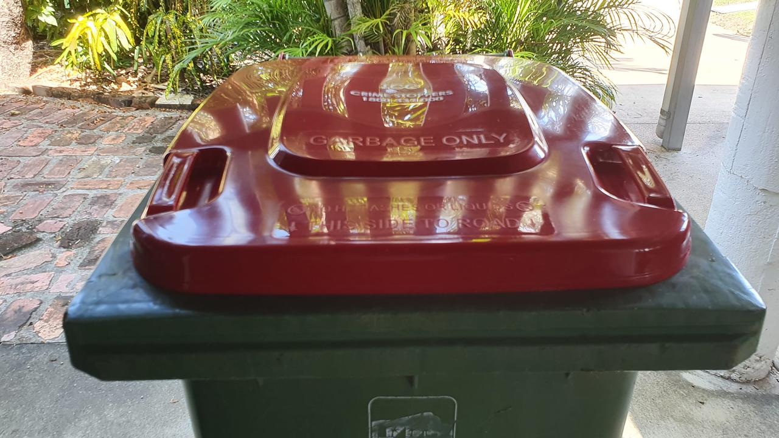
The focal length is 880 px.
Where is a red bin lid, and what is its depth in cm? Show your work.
Location: (405, 185)
Opposite edges: (160, 185), (666, 188)
Size in the image = √((666 - 160)² + (188 - 185)²) = 506 px
Real size ≈ 48.3 cm
Distance = focal length · real size / size in the image = 880 · 48.3 / 506 = 84.0 cm
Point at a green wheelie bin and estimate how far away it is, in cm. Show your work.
Location: (408, 258)
Opposite edges: (108, 258), (740, 274)
Size in the image = √((740 - 108)² + (274 - 258)²) = 632 px
Real size ≈ 57.6 cm
Distance = focal length · real size / size in the image = 880 · 57.6 / 632 = 80.2 cm
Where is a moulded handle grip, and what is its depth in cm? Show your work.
Location: (645, 176)
Opposite edges: (622, 146), (667, 207)
Size in the image = √((667 - 622)² + (207 - 146)²) = 76 px
Real size ≈ 7.6 cm
Distance = focal length · real size / size in the image = 880 · 7.6 / 76 = 88.0 cm
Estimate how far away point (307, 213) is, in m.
0.802
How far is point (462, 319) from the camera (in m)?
0.777
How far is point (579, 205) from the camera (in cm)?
81.7
